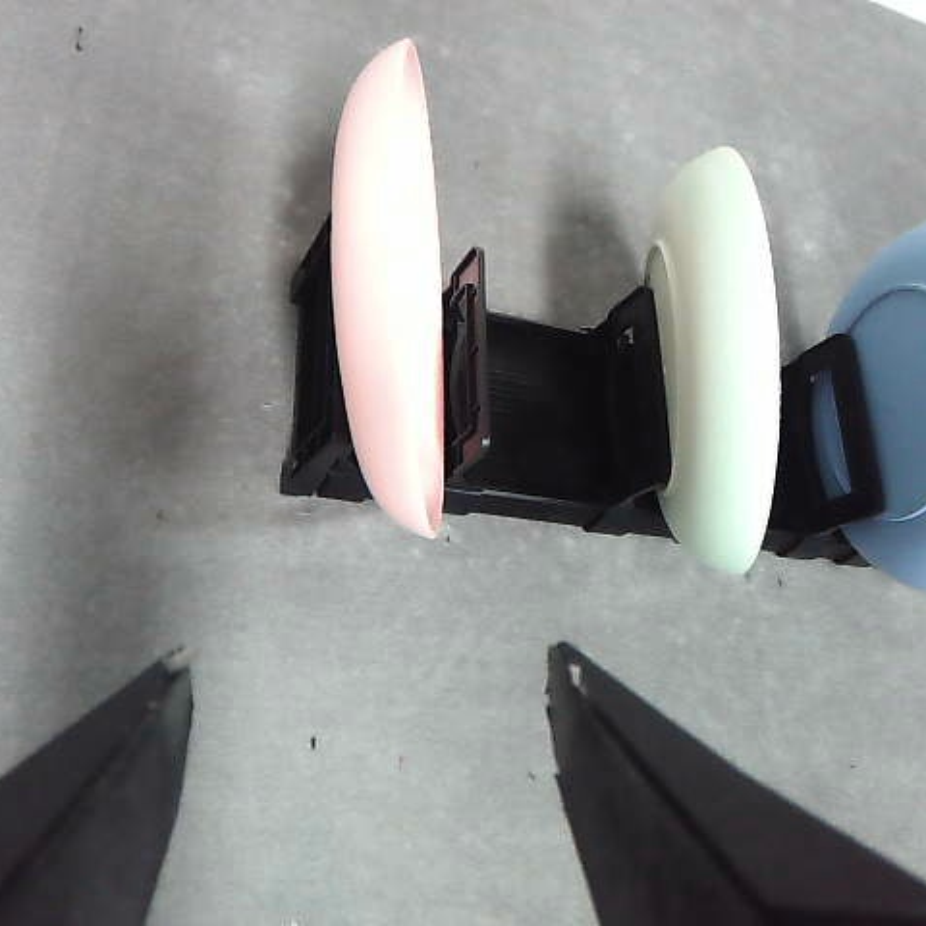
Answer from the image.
Operator check: the rack @ (531, 413) left or right of TCP? Format: JSON
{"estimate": "right"}

To get my fingers lined up with the pink plate @ (390, 290), which way and how far do I move sideways in centimeters? Format: JSON Count right as positive.
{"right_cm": 0.5}

How far back from the lens is the rack @ (531, 413) in centimeters? Format: JSON
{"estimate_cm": 48.2}

Quick check: fingertips to the pink plate @ (390, 290), along the approach axis, how far in centimeters? Format: JSON
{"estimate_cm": 18.0}

Where does the pink plate @ (390, 290) lie vertically with respect to the gripper's line of approach, according to the wrist camera in centimeters? Format: JSON Positive means down.
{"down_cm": -2.5}

